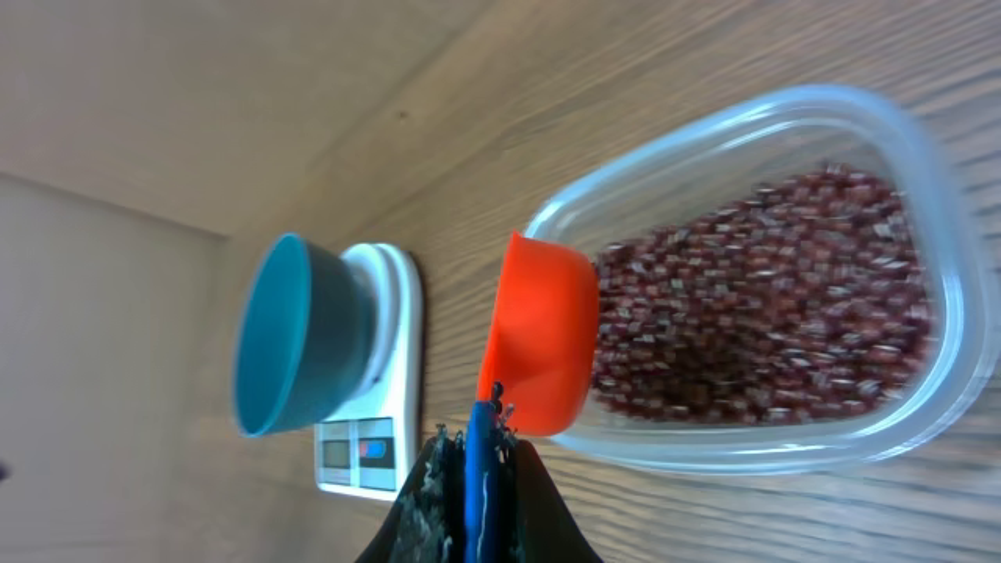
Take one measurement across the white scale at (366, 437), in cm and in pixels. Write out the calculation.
True size ≈ 21.2 cm
Opposite edges: (362, 496), (379, 244)
Apparent size = √((379 − 362)² + (496 − 244)²) = 253 px
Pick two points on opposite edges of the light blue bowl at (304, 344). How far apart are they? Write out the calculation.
True size ≈ 13.6 cm
Opposite edges: (287, 429), (323, 249)
Apparent size = √((323 − 287)² + (429 − 249)²) = 184 px
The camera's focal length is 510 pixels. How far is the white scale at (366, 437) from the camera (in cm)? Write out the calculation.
Depth = focal length × true size / apparent size = 510 × 21.2 / 253 = 42.7 cm
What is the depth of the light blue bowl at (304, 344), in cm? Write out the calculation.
Depth = focal length × true size / apparent size = 510 × 13.6 / 184 = 37.7 cm
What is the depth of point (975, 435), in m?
0.166
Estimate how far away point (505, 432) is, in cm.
8.8
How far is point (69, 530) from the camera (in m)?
0.900
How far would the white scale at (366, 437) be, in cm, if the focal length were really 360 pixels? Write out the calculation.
Depth = focal length × true size / apparent size = 360 × 21.2 / 253 = 30.2 cm
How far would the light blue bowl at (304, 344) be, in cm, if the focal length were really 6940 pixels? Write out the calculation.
Depth = focal length × true size / apparent size = 6940 × 13.6 / 184 = 513.0 cm
